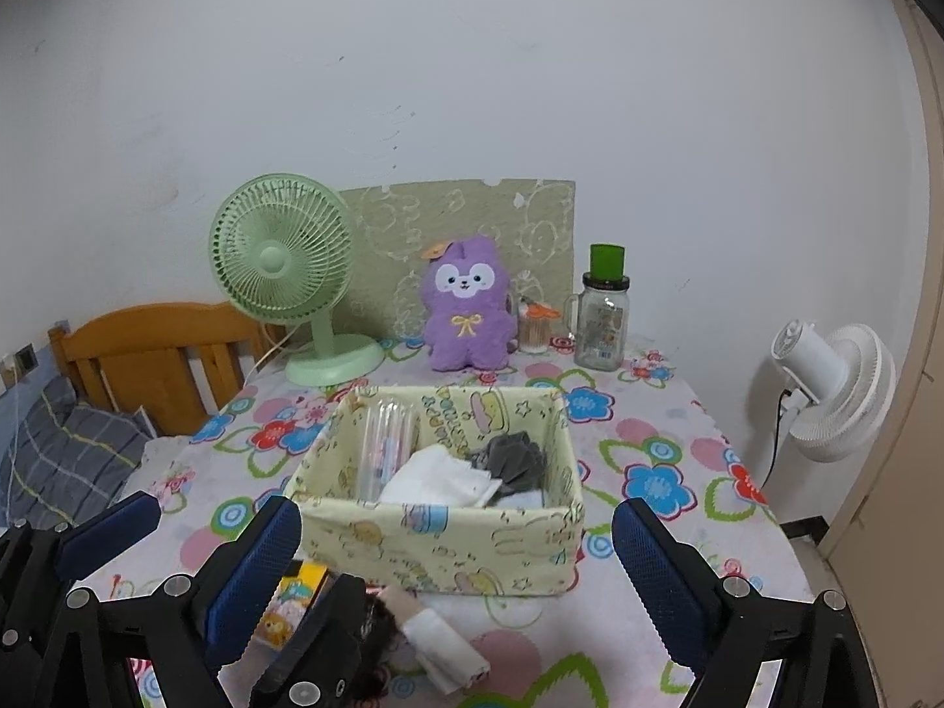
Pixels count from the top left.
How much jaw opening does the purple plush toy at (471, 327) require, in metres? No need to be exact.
Around 0.12 metres.

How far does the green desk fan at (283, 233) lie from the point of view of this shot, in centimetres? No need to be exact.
Around 44 centimetres.

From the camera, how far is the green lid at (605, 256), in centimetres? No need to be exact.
Around 51 centimetres.

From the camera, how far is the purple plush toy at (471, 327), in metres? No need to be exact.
Around 0.58 metres.

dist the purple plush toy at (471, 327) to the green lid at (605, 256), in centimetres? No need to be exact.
Around 22 centimetres.

